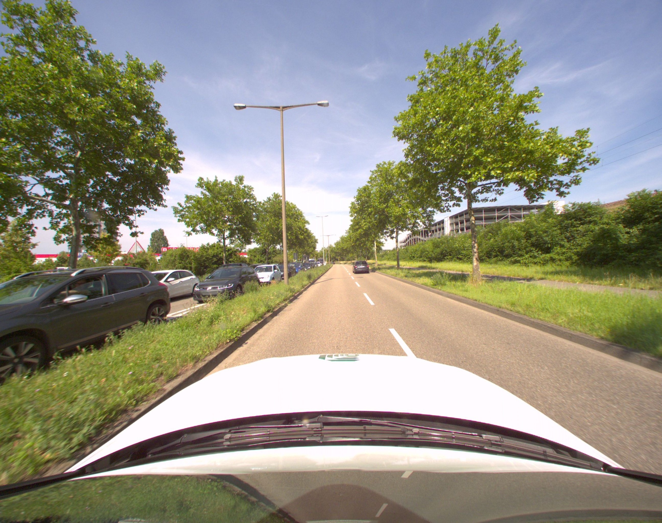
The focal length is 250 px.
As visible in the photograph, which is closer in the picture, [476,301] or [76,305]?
[76,305]

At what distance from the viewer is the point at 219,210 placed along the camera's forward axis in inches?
924

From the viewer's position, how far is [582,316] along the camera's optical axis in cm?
492

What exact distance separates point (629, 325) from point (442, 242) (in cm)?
4415

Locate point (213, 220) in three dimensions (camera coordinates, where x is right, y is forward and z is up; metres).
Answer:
(-11.19, 22.62, 3.56)

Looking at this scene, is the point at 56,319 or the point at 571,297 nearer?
the point at 56,319

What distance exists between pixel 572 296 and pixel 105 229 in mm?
20170

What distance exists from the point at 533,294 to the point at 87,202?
751 inches

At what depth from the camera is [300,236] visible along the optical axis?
5154cm

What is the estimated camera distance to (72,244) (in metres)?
13.5

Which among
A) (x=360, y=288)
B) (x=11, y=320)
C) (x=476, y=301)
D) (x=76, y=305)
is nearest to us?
(x=11, y=320)

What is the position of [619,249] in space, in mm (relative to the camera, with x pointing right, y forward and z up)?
(17205, 15023, 644)

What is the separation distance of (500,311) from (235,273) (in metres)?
11.6

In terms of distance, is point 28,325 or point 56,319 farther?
point 56,319

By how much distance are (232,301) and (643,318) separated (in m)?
9.12

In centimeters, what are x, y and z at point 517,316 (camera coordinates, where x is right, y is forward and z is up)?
(425, 580, -129)

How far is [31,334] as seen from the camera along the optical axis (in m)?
3.51

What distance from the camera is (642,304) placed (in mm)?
5136

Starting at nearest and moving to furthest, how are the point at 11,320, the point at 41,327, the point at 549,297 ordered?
the point at 11,320 < the point at 41,327 < the point at 549,297

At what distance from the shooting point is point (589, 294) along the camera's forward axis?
6282 millimetres

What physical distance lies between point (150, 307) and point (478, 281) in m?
11.6

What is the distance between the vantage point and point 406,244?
67.4m

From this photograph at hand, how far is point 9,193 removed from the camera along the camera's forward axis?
26.9ft
